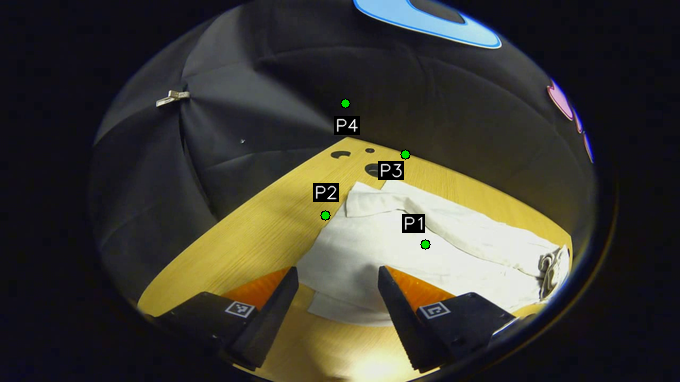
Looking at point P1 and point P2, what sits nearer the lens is point P1.
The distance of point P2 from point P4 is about 300 mm.
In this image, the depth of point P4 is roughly 345 mm.
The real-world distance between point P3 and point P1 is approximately 283 mm.
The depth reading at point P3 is 389 mm.
